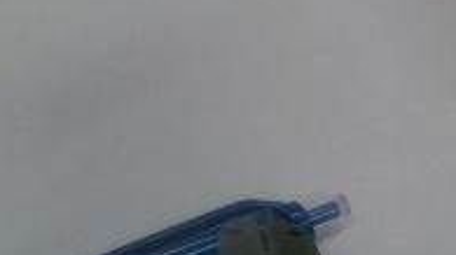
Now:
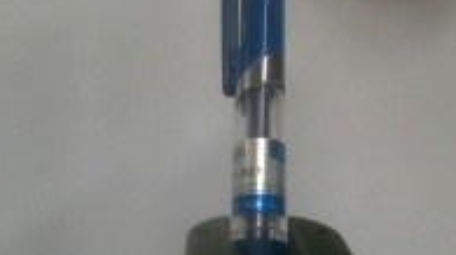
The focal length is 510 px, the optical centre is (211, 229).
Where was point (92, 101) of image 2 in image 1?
[158, 146]
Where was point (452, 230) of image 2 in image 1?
out of view
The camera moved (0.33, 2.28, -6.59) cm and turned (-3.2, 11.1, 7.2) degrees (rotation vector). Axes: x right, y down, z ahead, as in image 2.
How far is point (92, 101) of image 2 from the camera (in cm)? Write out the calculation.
In image 1: (158, 146)
Lens distortion: small
Corrected for the turn = (158, 146) rotated by (3.2, -11.1, -7.2) degrees = (41, 126)
Parallax in x = 41 - 92 = -51 px
Pixels from centre = 41 - 211 = -170 px
Depth = (focal length × move right - pixels from centre × move ahead) / parallax = (510 × 0.33 - (-170) × (-6.59)) / (-51) = (168.3 - 1120.3) / (-51) = -952 / (-51) = 18.7 cm
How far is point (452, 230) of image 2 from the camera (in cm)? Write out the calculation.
In image 1: out of view, so can't triangulate
Depth by eye ≈ 19.6 cm
